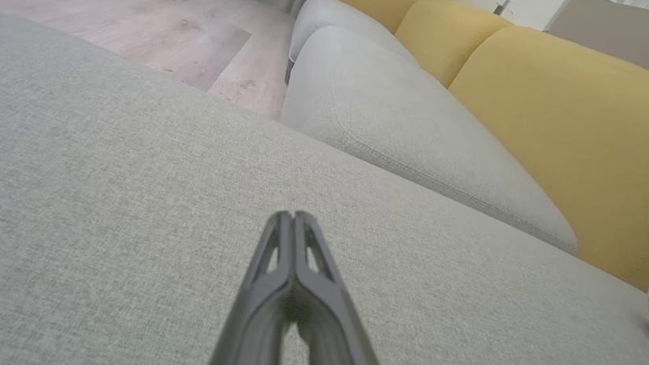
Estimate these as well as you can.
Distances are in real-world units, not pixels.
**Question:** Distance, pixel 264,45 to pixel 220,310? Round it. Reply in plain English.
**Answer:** Looks like 84 inches.

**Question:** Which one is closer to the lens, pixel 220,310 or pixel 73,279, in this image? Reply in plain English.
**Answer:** Pixel 73,279 is the nearer one.

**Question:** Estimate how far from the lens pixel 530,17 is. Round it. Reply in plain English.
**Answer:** Pixel 530,17 sits about 74 inches away.

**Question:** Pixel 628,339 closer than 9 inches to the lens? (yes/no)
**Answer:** No.

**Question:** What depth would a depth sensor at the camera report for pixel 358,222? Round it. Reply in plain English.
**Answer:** Maybe 12 inches.

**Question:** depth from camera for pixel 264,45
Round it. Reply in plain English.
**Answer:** Somewhere near 84 inches.

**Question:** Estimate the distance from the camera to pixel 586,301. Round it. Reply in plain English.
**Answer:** Pixel 586,301 sits about 15 inches away.

